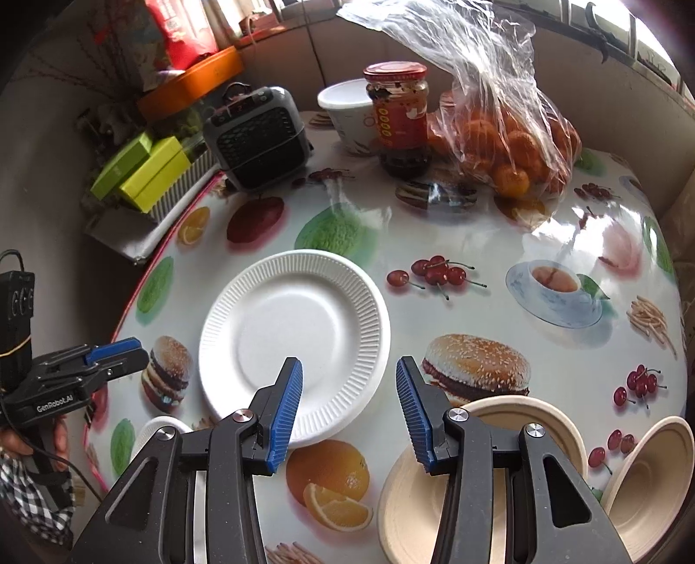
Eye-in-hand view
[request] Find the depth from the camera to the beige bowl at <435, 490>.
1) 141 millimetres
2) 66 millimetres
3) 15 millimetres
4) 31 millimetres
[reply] 1) 141 millimetres
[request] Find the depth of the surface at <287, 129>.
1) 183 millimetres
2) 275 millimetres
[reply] 2) 275 millimetres
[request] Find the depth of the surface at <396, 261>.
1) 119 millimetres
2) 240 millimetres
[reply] 2) 240 millimetres
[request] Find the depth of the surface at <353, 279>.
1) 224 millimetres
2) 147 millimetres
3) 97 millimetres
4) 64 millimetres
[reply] 1) 224 millimetres
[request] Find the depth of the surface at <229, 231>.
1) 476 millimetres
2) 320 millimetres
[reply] 2) 320 millimetres
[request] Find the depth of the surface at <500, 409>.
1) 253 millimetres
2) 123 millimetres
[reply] 2) 123 millimetres
